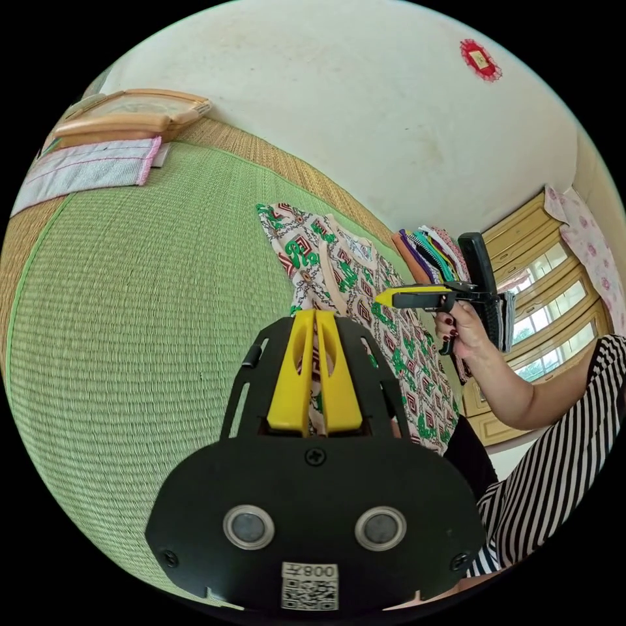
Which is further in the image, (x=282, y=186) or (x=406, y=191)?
(x=406, y=191)

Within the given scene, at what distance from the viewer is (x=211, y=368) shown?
161 mm

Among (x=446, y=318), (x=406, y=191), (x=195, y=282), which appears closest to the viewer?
(x=195, y=282)

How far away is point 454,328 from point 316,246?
1.012 ft

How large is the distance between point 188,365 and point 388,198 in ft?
3.96

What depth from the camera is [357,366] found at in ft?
0.27

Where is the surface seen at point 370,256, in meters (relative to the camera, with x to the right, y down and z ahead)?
(0.184, -0.205, 0.577)

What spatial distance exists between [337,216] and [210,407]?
618mm

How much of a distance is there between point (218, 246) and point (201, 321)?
0.374 ft

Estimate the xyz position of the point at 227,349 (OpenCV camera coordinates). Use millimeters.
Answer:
(-93, 33, 180)

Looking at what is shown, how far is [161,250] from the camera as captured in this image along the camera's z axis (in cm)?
16.5

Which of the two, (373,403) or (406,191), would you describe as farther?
(406,191)

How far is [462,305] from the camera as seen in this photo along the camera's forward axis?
0.21m

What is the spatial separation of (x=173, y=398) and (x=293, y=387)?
13.2 cm

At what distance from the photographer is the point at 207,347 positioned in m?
0.17

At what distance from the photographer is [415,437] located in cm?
30.1

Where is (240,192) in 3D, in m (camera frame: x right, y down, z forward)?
(-0.147, -0.250, 0.298)

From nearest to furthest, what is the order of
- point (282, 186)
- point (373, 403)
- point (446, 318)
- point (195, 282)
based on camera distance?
point (373, 403) → point (195, 282) → point (446, 318) → point (282, 186)

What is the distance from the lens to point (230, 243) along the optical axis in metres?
0.24

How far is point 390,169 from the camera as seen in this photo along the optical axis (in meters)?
0.73

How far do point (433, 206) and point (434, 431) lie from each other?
136.5cm

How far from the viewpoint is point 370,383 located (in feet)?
0.25

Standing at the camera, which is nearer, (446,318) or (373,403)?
(373,403)
